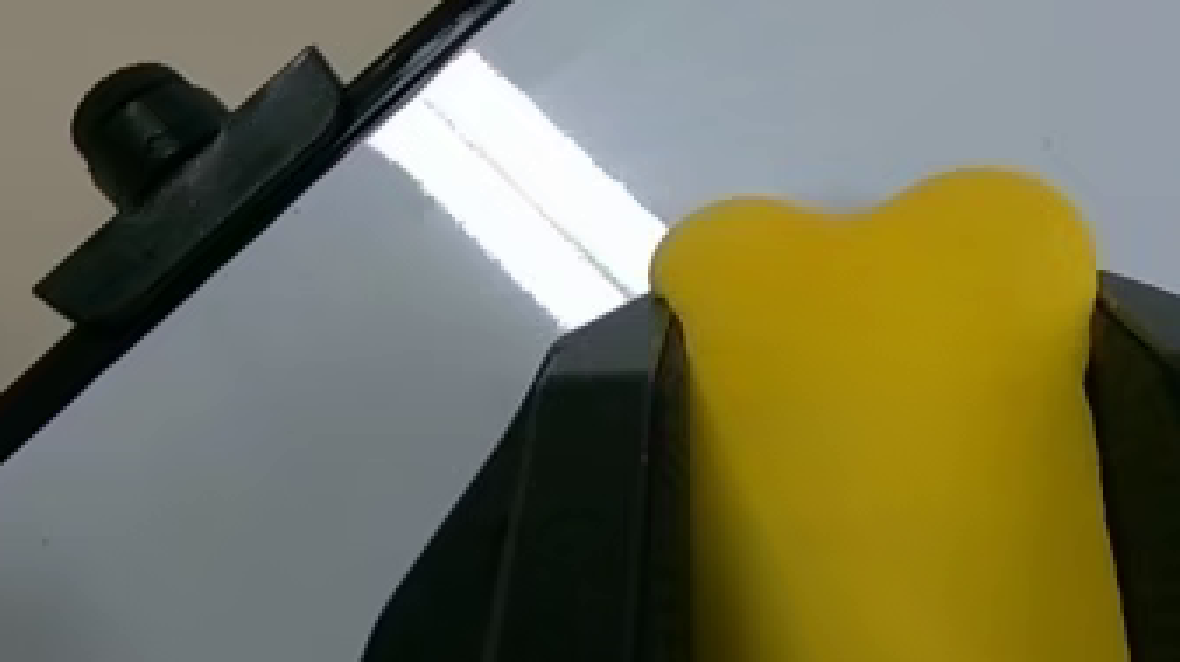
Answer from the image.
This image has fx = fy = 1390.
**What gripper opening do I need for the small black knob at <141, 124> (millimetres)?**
12 millimetres.

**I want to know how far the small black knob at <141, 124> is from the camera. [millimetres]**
127 millimetres.

